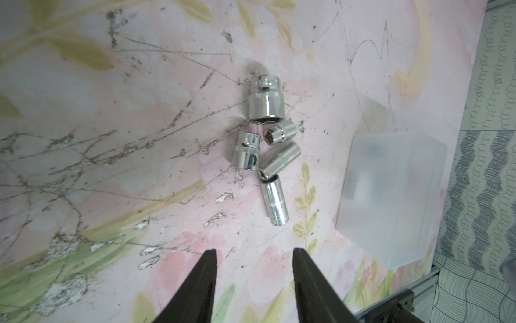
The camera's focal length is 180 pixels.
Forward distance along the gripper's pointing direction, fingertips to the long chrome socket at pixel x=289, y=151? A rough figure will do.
4 inches
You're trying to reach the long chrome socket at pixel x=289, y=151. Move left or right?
right
